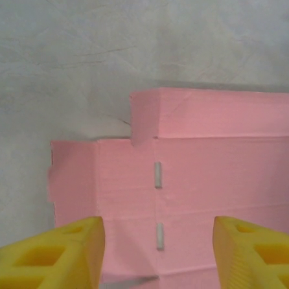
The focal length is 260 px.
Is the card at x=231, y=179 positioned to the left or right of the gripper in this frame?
Right for the card at x=231, y=179.
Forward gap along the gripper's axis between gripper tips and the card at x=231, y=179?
I'd say 0.103 m.
